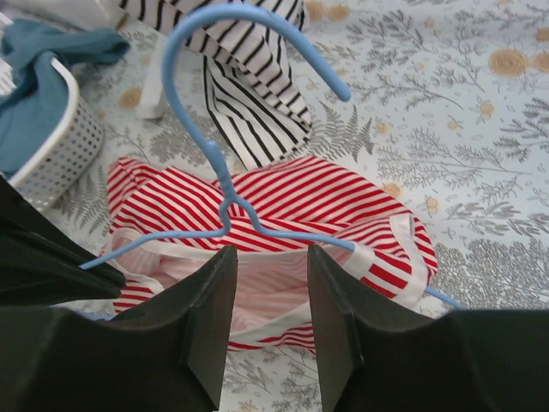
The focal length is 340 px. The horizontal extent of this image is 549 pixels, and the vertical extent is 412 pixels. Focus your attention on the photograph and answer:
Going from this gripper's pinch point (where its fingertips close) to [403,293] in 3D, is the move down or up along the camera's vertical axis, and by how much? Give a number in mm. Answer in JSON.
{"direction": "down", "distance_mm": 46}

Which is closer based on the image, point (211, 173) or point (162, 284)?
point (162, 284)

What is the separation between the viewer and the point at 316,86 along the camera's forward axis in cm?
43.5

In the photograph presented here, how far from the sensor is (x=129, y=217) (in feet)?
1.188

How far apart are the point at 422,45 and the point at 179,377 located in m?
0.475

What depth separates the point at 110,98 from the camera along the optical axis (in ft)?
1.663

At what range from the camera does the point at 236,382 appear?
0.346 meters

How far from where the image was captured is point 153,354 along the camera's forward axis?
2.03 inches

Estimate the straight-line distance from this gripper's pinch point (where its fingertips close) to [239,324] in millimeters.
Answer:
164

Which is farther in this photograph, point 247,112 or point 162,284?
point 247,112

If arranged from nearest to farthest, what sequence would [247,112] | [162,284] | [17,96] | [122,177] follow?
[162,284] → [122,177] → [247,112] → [17,96]

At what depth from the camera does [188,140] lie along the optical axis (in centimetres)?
45.2

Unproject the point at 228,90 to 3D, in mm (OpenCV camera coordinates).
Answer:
(-60, -153, 433)

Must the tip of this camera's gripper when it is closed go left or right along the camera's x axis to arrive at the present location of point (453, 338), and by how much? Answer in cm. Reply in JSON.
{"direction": "right", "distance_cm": 1.9}

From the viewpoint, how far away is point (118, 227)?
36.0 centimetres

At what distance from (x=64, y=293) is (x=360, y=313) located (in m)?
0.215

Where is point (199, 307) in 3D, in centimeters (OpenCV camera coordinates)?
(-1.8, 2.3, 7.9)

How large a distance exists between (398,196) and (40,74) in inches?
18.84

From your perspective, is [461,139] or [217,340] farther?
[461,139]

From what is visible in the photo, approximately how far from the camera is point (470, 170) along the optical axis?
0.361 meters

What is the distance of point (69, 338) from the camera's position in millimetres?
35

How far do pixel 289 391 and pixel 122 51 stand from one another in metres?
0.533

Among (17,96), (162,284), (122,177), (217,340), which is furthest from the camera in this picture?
(17,96)

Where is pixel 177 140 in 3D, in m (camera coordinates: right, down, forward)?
(-0.131, -0.094, 0.455)

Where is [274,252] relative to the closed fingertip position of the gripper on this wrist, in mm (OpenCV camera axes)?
(1, 22, 172)

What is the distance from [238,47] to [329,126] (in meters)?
0.140
